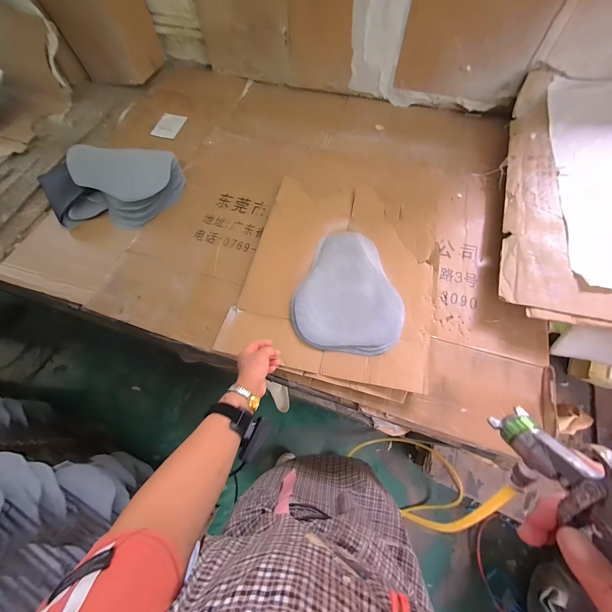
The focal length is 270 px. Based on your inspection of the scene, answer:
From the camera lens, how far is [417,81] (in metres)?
0.986

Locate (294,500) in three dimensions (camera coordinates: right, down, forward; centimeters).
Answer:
(-2.3, 39.6, 54.0)

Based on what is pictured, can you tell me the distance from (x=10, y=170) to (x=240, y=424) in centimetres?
126.6

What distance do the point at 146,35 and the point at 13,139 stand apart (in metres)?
0.671

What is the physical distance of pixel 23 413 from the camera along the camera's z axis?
1.074 m

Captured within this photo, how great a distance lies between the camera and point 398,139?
0.995 meters

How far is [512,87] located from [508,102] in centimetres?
4.2

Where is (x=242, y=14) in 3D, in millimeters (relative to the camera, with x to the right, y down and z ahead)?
(-240, -1102, 1002)

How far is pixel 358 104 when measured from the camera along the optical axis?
108.7 centimetres

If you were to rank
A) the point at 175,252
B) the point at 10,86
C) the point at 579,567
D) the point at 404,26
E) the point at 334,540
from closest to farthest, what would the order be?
1. the point at 579,567
2. the point at 334,540
3. the point at 175,252
4. the point at 404,26
5. the point at 10,86

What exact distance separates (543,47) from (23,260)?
174.7cm

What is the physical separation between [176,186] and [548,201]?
1.099 metres

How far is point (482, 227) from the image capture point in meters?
0.763

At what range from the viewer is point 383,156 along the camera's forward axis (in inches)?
37.83

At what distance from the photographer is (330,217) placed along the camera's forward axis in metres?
0.809

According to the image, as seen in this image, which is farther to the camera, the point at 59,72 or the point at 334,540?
the point at 59,72

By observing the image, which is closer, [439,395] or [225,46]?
[439,395]

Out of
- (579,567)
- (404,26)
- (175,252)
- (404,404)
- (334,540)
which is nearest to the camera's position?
(579,567)

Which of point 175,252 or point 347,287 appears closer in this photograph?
point 347,287

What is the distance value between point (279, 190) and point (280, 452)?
3.642 feet

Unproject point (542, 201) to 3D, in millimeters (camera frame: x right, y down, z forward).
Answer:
(628, -277, 703)

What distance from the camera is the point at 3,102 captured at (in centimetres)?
101.0

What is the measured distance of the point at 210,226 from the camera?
83.9cm
